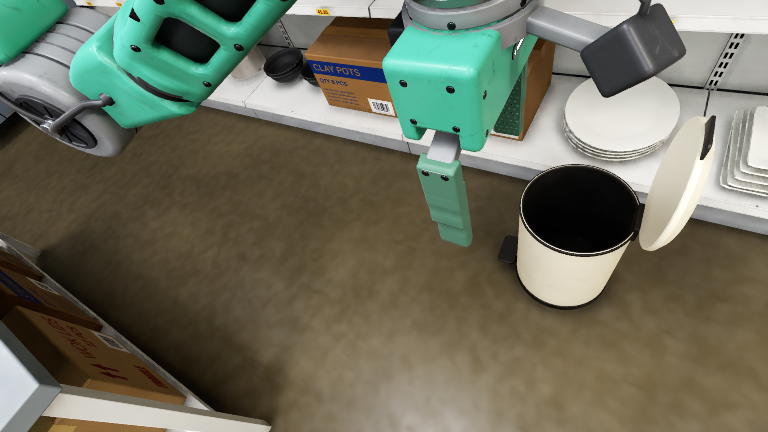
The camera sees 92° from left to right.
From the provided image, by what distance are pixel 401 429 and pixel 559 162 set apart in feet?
3.01

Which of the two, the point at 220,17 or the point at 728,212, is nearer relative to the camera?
the point at 220,17

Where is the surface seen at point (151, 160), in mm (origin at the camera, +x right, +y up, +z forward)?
(-1249, 298, 2008)

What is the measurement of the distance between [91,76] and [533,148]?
1.20 meters

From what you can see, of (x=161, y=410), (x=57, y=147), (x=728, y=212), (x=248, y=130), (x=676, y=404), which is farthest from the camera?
(x=57, y=147)

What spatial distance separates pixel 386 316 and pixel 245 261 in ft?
2.07

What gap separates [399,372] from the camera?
1089 mm

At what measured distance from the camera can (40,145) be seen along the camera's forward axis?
95.89 inches

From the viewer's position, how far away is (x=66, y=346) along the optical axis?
0.88 meters

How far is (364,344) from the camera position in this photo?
3.807 feet

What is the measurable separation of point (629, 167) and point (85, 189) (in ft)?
8.26

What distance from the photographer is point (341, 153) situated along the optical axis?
64.90 inches

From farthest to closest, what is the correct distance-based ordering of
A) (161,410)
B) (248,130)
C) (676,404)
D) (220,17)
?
1. (248,130)
2. (676,404)
3. (161,410)
4. (220,17)

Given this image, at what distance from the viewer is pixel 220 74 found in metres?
0.25

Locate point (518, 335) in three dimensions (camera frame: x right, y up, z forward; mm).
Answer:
(381, -338, 1058)

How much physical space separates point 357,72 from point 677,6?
0.94 metres

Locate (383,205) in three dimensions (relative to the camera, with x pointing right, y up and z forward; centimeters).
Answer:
(-0.2, 4.0, 143.2)

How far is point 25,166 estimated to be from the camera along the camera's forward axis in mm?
2337

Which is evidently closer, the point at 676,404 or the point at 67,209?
the point at 676,404

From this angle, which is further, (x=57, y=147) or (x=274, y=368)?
(x=57, y=147)

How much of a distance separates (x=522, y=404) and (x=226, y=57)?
1044mm

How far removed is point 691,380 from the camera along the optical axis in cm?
90.2

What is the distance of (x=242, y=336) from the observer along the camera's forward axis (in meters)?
1.29
